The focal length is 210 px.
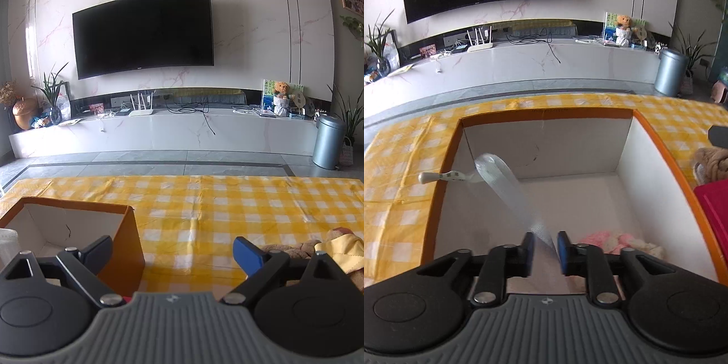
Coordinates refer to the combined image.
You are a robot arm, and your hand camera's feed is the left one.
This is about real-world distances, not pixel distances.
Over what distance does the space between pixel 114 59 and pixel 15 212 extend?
1653 mm

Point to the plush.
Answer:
(289, 249)

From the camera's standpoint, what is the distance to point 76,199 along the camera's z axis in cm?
46.0

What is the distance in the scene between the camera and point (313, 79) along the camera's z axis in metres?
1.46

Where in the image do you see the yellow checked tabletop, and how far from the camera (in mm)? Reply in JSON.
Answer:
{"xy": [204, 201], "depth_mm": 437}

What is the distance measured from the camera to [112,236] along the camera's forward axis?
28.3 cm

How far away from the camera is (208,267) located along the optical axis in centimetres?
29.8

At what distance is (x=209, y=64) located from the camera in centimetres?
145.2

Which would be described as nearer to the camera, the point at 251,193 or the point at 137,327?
the point at 137,327

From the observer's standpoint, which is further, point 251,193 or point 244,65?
point 244,65

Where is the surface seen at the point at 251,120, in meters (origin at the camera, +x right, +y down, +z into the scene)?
(0.534, -0.475, 1.516)

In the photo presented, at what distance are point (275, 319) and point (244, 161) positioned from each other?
1543 millimetres

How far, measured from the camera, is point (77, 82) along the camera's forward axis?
5.525ft

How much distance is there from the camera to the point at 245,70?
5.024ft

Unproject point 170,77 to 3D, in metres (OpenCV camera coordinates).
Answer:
(-0.094, -0.890, 1.632)

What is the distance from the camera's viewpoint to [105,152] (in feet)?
5.77

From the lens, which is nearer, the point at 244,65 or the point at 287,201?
the point at 287,201

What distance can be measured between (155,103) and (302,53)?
142.0 centimetres

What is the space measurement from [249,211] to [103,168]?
4.357ft

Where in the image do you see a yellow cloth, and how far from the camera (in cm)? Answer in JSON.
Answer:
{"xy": [345, 252], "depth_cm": 21.3}
